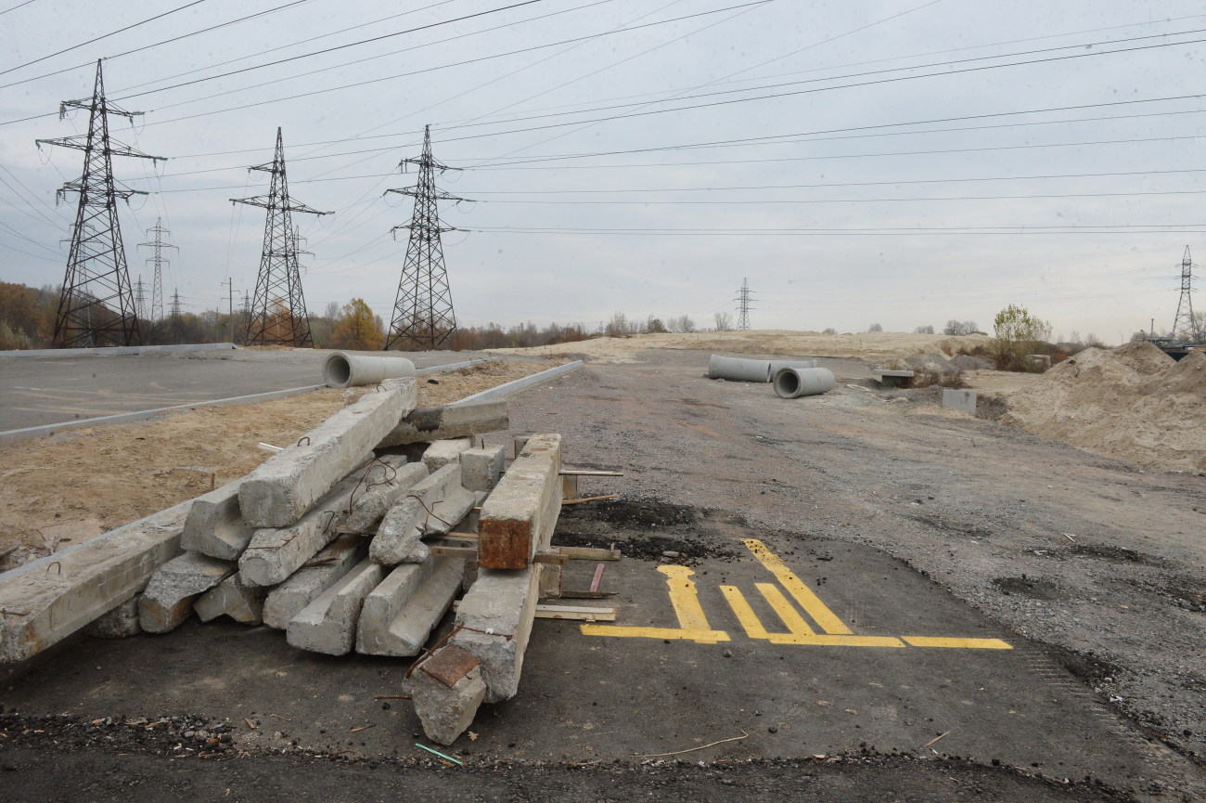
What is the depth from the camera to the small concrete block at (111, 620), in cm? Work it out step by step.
Edges: (84, 629), (139, 595)
Real size across the line of sight ≈ 41.7 cm
Apparent size = √((139 − 84)² + (629 − 595)²) = 65 px
Focal length ≈ 660 px
Depth = focal length × real size / apparent size = 660 × 41.7 / 65 = 423.4 cm
